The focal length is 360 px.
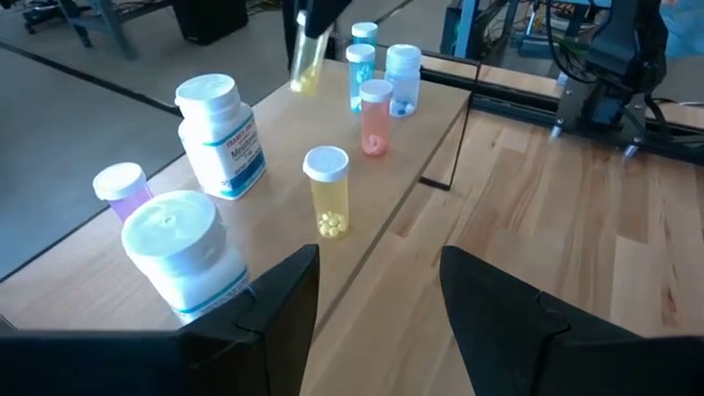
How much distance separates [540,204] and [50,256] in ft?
1.682

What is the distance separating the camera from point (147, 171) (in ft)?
6.139

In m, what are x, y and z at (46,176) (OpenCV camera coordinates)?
(-1.607, -0.129, 1.840)

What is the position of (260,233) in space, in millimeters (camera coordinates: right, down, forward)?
(-67, 23, 254)

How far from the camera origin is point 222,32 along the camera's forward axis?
2904 millimetres

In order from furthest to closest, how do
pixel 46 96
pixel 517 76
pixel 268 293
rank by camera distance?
1. pixel 46 96
2. pixel 517 76
3. pixel 268 293

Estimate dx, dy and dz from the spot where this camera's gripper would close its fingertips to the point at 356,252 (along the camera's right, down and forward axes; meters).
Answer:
(-0.008, 0.015, 0.131)

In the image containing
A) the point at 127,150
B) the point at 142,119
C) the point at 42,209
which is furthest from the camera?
the point at 142,119

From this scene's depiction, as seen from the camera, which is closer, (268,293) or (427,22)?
(268,293)

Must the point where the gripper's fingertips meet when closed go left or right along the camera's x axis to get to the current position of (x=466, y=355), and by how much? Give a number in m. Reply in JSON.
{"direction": "right", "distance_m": 0.018}

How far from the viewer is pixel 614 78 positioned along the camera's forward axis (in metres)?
0.506

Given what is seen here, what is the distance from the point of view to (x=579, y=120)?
0.564 metres

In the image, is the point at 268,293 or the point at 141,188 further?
the point at 141,188

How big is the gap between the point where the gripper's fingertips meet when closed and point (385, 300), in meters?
0.284

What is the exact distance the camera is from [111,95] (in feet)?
7.932

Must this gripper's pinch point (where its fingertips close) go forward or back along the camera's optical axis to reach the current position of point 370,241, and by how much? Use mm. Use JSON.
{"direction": "forward", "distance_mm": 137}

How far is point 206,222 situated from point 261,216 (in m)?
0.118

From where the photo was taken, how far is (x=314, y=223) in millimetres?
260

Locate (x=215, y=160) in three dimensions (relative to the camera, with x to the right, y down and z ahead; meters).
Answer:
(-0.097, -0.029, 0.248)

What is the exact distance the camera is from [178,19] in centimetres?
274.0

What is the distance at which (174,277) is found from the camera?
145mm

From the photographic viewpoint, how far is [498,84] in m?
0.711

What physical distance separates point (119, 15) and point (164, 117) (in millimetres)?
972

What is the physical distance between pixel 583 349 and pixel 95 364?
62mm

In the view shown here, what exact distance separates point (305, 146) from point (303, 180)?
0.047 meters

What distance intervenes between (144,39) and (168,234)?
11.892 ft
